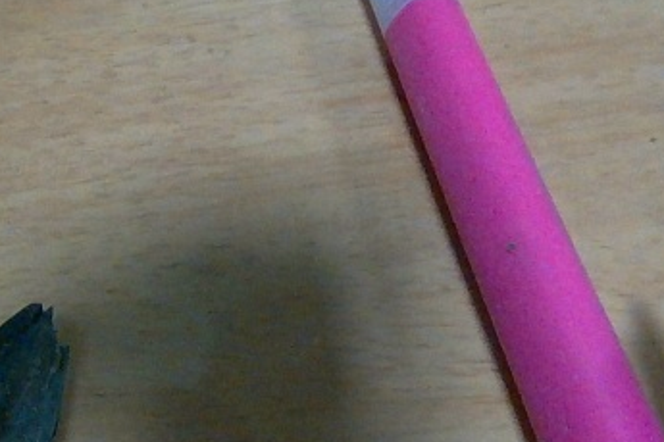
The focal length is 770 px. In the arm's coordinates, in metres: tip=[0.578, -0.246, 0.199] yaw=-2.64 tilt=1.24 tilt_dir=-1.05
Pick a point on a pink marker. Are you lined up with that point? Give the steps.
Pink marker: pixel (512, 260)
Where the gripper would land if lowered straight down: (352, 388)
Error right in the picture ≈ 0.023 m
Error up in the picture ≈ 0.013 m
Picture right, in the arm's axes = (cos(yaw), sin(yaw)) = (cos(-2.64), sin(-2.64)) = (-0.877, -0.481)
Picture up, in the arm's axes = (-sin(yaw), cos(yaw)) = (0.481, -0.877)
Move = error right × picture right + error up × picture up = 0.023 × (-0.877, -0.481) + 0.013 × (0.481, -0.877) = (-0.014, -0.022) m
Target = tip + move = (0.578, -0.246) + (-0.014, -0.022) = (0.564, -0.268) m
Distance to move = √((-0.014)² + (-0.022)²) = 0.026 m
Lined up (within 0.02 m)? 0.026 ≥ 0.02, so no
